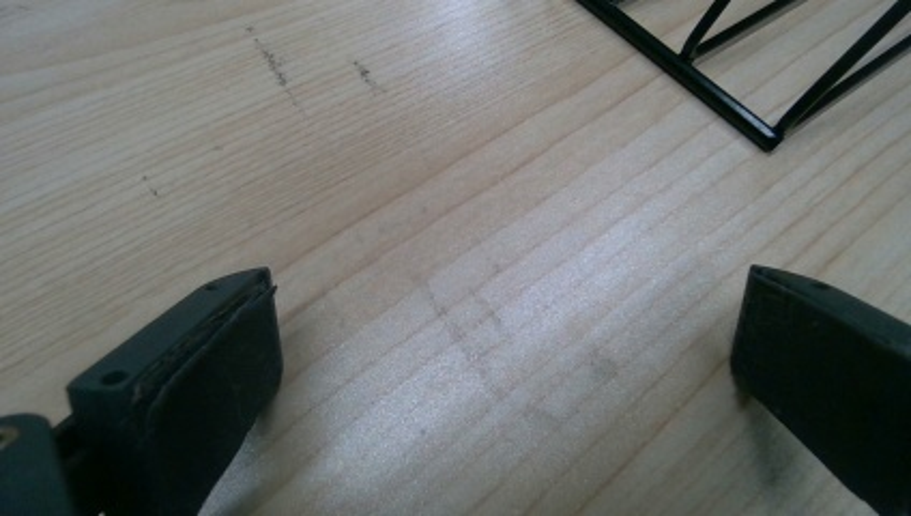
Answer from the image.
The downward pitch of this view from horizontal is 64 degrees.
